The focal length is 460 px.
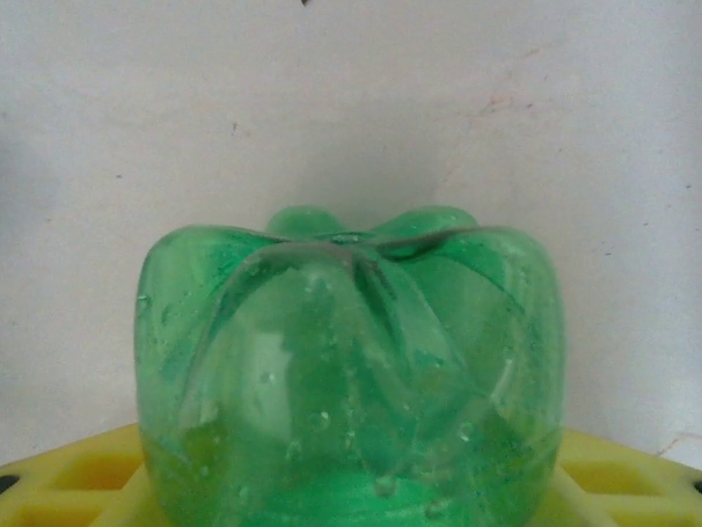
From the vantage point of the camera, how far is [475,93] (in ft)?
0.314

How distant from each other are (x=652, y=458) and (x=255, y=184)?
8.9 cm

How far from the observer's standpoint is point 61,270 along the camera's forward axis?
0.107 meters

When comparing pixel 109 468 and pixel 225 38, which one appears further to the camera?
pixel 225 38

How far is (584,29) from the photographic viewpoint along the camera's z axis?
93mm

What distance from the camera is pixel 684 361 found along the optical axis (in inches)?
4.17

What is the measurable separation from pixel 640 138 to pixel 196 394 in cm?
10.0

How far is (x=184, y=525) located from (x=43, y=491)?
0.019 meters

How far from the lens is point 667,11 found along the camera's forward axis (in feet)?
0.300

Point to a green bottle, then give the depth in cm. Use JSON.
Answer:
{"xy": [351, 372], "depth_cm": 5.8}

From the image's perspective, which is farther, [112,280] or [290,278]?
[112,280]

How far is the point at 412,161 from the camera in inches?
3.90

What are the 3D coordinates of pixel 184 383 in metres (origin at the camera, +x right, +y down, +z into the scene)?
(-0.024, 0.017, 0.065)

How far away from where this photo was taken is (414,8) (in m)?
0.093

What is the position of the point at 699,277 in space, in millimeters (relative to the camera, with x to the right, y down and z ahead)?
(78, 3, 102)

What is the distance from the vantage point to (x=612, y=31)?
92mm
